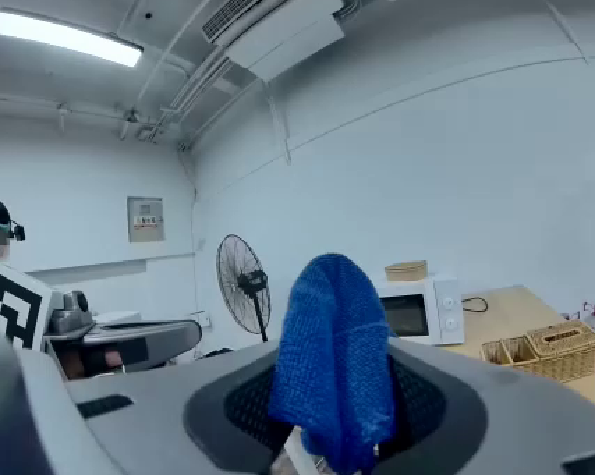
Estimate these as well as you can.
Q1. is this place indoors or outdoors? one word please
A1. indoors

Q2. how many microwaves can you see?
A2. there is one microwave.

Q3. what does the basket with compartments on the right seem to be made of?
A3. woven wicker or something like it

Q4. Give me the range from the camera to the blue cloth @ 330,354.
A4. 0.08 meters

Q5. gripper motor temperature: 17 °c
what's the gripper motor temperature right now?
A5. the gripper motor is at 17 °c.

